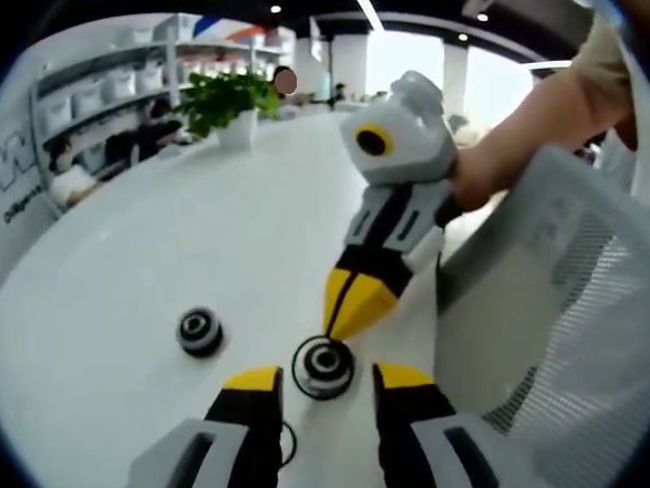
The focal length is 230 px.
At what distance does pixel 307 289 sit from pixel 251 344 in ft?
0.253

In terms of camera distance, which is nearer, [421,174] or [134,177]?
[421,174]

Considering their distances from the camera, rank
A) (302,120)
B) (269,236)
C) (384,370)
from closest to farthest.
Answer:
(384,370), (269,236), (302,120)

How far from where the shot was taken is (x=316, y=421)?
0.416 feet

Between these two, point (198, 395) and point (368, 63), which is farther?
point (368, 63)

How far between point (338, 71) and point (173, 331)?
18.504ft

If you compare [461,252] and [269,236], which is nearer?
[461,252]

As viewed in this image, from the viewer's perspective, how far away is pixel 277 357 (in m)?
0.167

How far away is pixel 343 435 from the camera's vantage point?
0.118 meters

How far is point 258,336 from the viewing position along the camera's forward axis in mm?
182

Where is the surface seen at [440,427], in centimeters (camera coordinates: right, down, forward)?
(3.5, 5.5, 4.9)

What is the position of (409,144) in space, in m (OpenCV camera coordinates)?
(0.055, -0.066, 0.138)

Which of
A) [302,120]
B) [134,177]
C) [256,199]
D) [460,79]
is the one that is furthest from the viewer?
[460,79]

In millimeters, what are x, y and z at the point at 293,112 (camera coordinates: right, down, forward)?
(-190, -827, 1301)

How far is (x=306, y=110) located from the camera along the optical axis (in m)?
1.670

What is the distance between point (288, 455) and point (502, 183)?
282 mm

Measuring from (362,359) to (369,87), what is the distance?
5.451 metres

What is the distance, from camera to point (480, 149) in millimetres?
172

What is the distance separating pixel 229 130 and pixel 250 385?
2.591 feet

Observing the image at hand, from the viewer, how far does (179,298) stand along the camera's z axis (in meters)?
0.212

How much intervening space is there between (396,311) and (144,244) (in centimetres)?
36.9

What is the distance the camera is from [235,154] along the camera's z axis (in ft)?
2.172

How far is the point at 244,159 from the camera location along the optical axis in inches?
23.49
